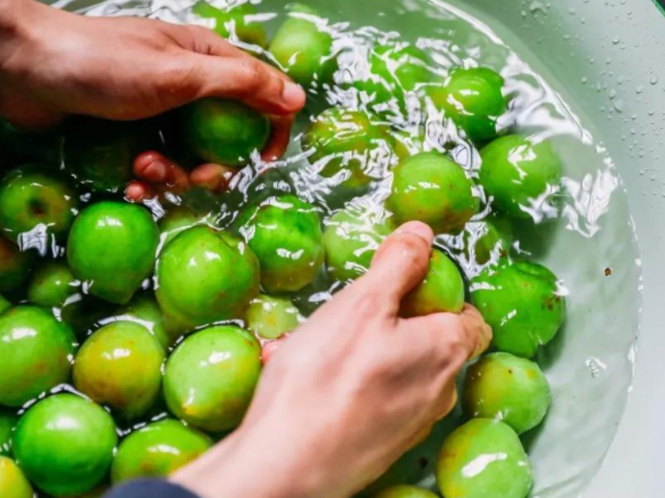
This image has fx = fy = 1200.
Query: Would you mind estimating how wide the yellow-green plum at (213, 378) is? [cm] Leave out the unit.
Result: 4.3
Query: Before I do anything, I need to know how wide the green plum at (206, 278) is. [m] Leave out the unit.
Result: 0.043
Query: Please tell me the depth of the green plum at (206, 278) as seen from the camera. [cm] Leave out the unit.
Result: 48.0
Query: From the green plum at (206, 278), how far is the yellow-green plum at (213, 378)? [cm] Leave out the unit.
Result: 4.0
